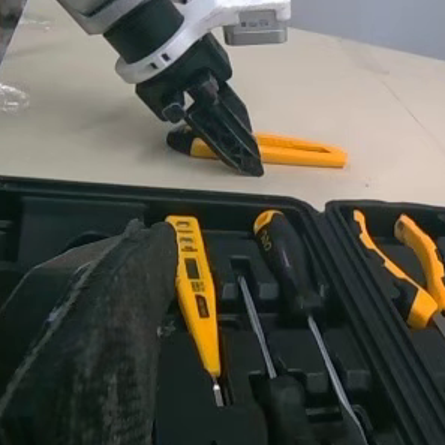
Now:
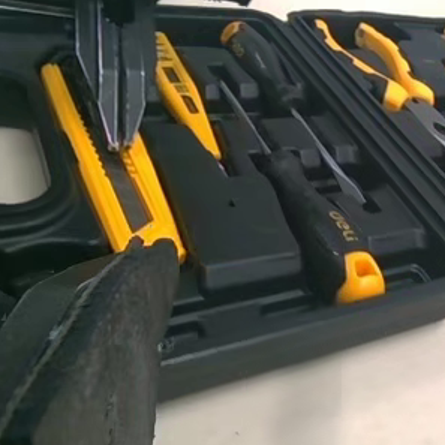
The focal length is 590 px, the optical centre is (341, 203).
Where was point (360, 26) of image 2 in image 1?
[400, 218]
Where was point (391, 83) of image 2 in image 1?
[421, 291]
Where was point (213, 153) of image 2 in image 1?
[212, 371]
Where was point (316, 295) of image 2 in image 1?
out of view
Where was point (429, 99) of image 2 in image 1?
out of view
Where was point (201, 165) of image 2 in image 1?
[195, 387]
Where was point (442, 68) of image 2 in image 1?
out of view
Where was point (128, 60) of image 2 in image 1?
hidden
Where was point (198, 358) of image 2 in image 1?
out of view
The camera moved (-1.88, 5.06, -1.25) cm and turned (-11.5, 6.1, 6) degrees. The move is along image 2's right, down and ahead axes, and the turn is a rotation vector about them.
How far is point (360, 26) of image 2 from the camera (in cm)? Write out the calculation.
Same point in image 1: (400, 218)
Lens distortion: small
Without the rotation = (400, 218) rotated by (11.5, -6.1, -6) degrees = (332, 96)
Disparity in y = 96 − 26 = 70 px
Pixels from centre = 96 − 203 = -107 px
Depth = (focal length × move down − pixels from centre × move ahead) / disparity = (590 × 5.06 − (-107) × (-1.25)) / 70 = (2985.4 − 133.75) / 70 = 2851.65 / 70 = 40.7 cm
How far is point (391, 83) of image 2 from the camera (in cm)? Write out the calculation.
Same point in image 1: (421, 291)
Lens distortion: small
Without the rotation = (421, 291) rotated by (11.5, -6.1, -6) degrees = (360, 166)
Disparity in y = 166 − 83 = 83 px
Pixels from centre = 166 − 203 = -37 px
Depth = (focal length × move down − pixels from centre × move ahead) / disparity = (590 × 5.06 − (-37) × (-1.25)) / 83 = (2985.4 − 46.25) / 83 = 2939.15 / 83 = 35.4 cm
